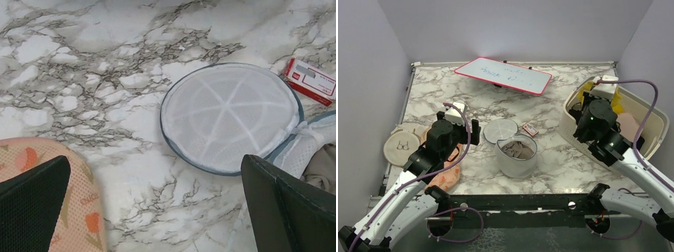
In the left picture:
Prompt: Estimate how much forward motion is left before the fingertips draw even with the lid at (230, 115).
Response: The lid at (230, 115): 14.3 centimetres.

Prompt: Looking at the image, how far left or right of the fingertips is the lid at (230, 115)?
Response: Roughly 7.9 centimetres to the right for the lid at (230, 115).

